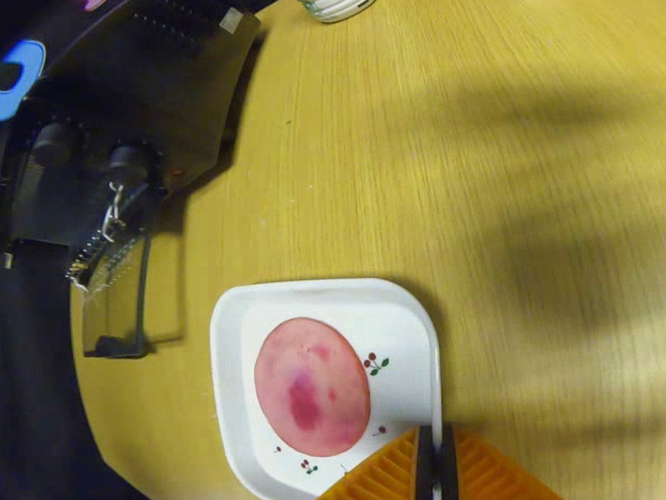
> Is distance camera to the counter at x=604, y=210 smaller than 70 mm? (Y/N)
N
> I want to know how far the white plate at x=406, y=317 is from the camera.
Approximately 156 mm
> More than 600 mm between the camera and the spot at x=216, y=492? (Y/N)
N
> Would you say the spot at x=346, y=346 sits under 300 mm away from the camera? (Y/N)
Y
> Measure the straight-line distance from the white plate at x=406, y=317 to the counter at x=604, y=210.
Approximately 104 mm
> What distance separates the spot at x=564, y=328 from the camera?
Approximately 113 mm
